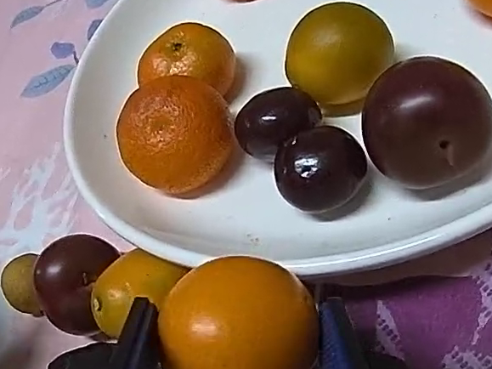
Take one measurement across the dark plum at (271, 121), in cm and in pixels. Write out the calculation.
Real size ≈ 2.9 cm
Endpoints: (240, 146), (306, 94)
Apparent size = sqrt((306 - 240)^2 + (146 - 94)^2) = 84 px
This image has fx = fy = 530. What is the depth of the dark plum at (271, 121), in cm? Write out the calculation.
Depth = focal length * real size / apparent size = 530 * 2.9 / 84 = 18.3 cm
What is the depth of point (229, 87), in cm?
22.4
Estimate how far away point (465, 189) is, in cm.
15.1
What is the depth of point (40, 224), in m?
0.255
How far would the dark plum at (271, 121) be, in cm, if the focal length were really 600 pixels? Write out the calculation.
Depth = focal length * real size / apparent size = 600 * 2.9 / 84 = 20.7 cm
